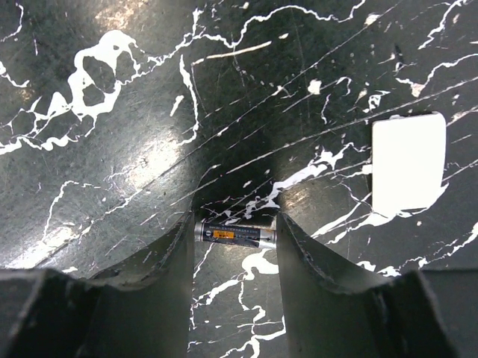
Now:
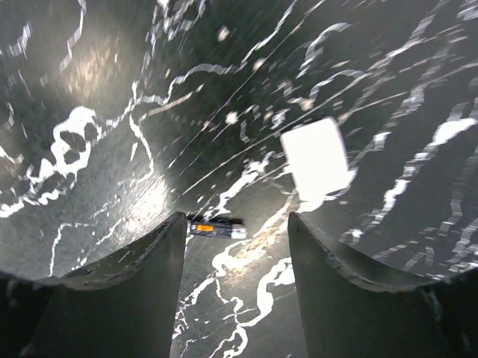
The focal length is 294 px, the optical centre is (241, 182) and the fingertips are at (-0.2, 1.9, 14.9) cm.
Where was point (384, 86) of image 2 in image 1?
out of view
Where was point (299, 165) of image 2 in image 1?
[381, 167]
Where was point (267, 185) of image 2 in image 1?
[334, 183]
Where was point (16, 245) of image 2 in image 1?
[5, 195]
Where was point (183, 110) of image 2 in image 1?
[253, 62]
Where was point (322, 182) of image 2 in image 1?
[403, 194]
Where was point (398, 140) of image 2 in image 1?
out of view
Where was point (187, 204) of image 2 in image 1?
[229, 188]
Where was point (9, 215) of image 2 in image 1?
[1, 155]
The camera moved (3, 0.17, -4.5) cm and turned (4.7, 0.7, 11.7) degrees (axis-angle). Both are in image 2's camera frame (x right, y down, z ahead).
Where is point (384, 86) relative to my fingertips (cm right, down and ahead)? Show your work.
Match in image 1: out of view, so can't triangulate
Estimated depth ≈ 19.0 cm
Right of the camera = (x - centre x) * depth / focal length = (384 - 241) * 19.0 / 294 = 9.2 cm
Down from the camera = (y - centre y) * depth / focal length = (86 - 182) * 19.0 / 294 = -6.2 cm
Offset = (right, down, depth) - fingertips = (9.2, -6.2, 19.0) - (-0.2, 1.9, 14.9) = (9.4, -8.1, 4.1) cm
Would closing now pinch that exact spot? no
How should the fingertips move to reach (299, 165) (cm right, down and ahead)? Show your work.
Match in image 1: (381, 167)
Lens distortion: small
Without the rotation = (381, 167) rotated by (-4.7, -0.7, -11.7) degrees = (373, 164)
Shift in x = 373 - 299 = 74 px
Pixels from centre = 373 - 241 = 132 px
Depth = (focal length * move right - pixels from centre * move ahead) / shift = (294 * 3 - 132 * (-4.5)) / 74 = (882 - (-594)) / 74 = 1476 / 74 = 19.9 cm
Right of the camera = (x - centre x) * depth / focal length = (299 - 241) * 19.9 / 294 = 3.9 cm
Down from the camera = (y - centre y) * depth / focal length = (165 - 182) * 19.9 / 294 = -1.2 cm
Offset = (right, down, depth) - fingertips = (3.9, -1.2, 19.9) - (-0.2, 1.9, 14.9) = (4.1, -3.1, 5.0) cm
Would closing now pinch that exact spot? no
